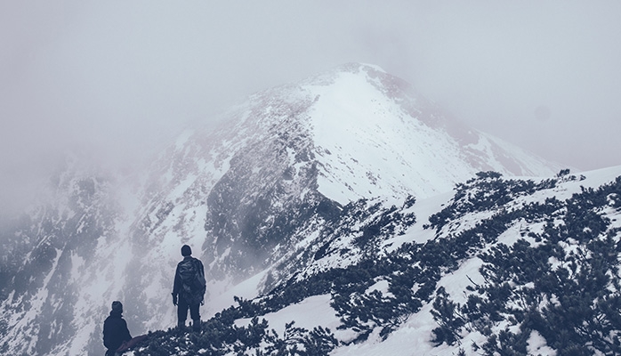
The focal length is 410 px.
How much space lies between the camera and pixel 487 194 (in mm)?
21047

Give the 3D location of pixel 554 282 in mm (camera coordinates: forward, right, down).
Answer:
(6770, 4007, 1715)

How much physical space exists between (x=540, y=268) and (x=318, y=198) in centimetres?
5452

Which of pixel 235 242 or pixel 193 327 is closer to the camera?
pixel 193 327

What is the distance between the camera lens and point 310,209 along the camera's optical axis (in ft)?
203

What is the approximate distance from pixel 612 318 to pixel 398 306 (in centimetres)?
441

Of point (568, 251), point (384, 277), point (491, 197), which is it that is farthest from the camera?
point (491, 197)

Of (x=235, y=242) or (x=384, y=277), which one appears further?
(x=235, y=242)

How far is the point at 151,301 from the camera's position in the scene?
76.5 meters

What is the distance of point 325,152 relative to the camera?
7769 centimetres

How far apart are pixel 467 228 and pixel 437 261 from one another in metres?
4.57

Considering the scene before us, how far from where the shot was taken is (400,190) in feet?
256

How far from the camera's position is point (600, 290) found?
619 cm

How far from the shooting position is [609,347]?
5.11m

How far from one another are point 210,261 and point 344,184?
96.0 ft

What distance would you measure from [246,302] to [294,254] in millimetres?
33859

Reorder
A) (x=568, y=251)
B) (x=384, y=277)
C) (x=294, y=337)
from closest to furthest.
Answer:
(x=568, y=251) → (x=294, y=337) → (x=384, y=277)

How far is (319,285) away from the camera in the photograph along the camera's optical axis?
14633mm

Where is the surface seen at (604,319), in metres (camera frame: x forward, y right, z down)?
(5.53, 3.94, 1.90)

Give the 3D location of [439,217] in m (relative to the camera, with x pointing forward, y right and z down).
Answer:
(19.72, 6.14, 1.89)

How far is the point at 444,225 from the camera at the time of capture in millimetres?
17703

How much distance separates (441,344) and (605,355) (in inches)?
94.8

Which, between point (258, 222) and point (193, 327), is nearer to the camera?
point (193, 327)
